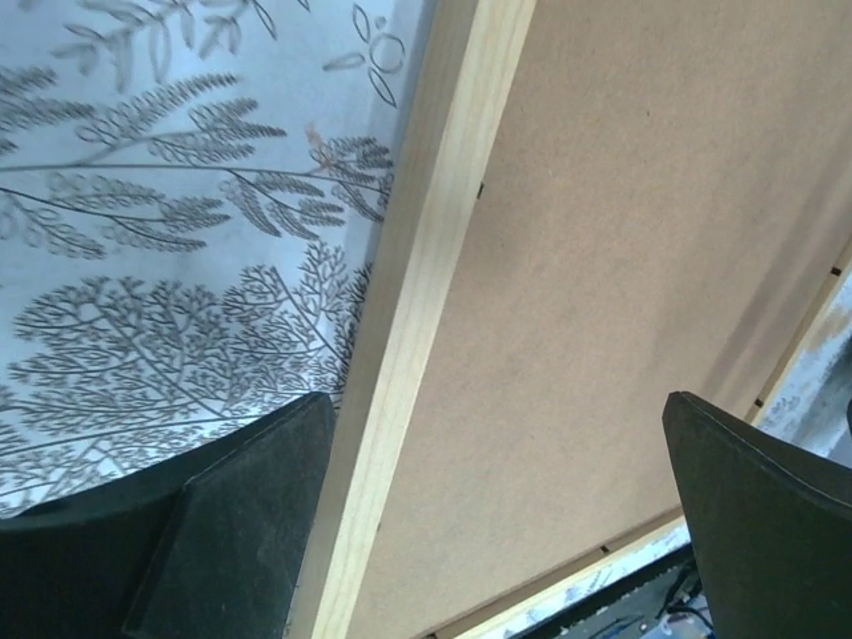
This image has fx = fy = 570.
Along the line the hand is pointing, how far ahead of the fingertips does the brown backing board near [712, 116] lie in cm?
10.7 cm
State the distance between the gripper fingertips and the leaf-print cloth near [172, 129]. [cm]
9.3 cm
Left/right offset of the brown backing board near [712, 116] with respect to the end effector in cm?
right by 7.5 cm
